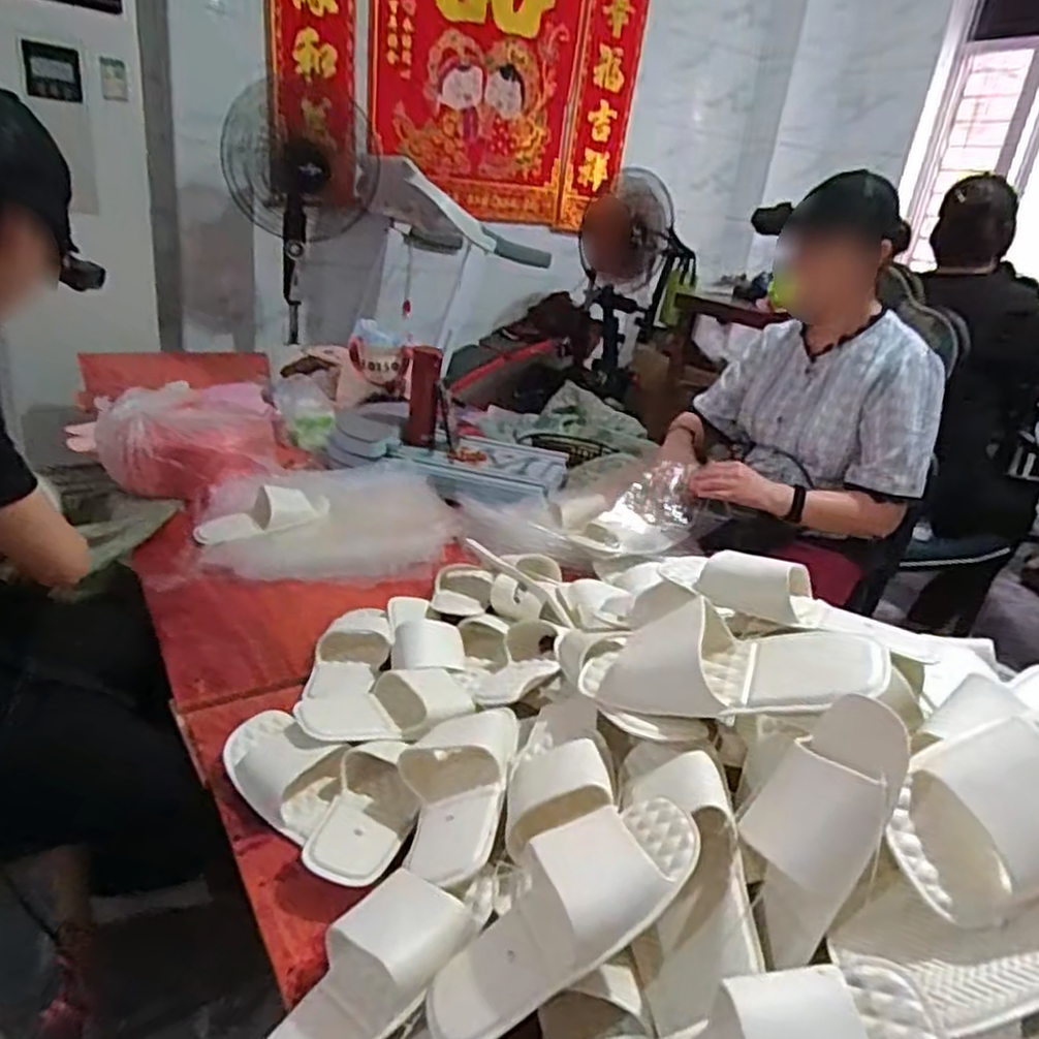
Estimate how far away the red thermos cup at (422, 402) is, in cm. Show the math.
Edge pixels: (429, 346), (417, 447)
True size parallel to the image plane ≈ 22.7 cm
Size in pixels = √((429 - 417)² + (447 - 346)²) = 102 px
Focal length ≈ 750 px
Distance = focal length · true size / size in pixels = 750 · 22.7 / 102 = 166.9 cm
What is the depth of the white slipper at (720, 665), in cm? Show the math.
Edge pixels: (596, 677), (889, 677)
True size parallel to the image plane ≈ 26.8 cm
Size in pixels = 889 - 596 = 293 px
Distance = focal length · true size / size in pixels = 750 · 26.8 / 293 = 68.6 cm
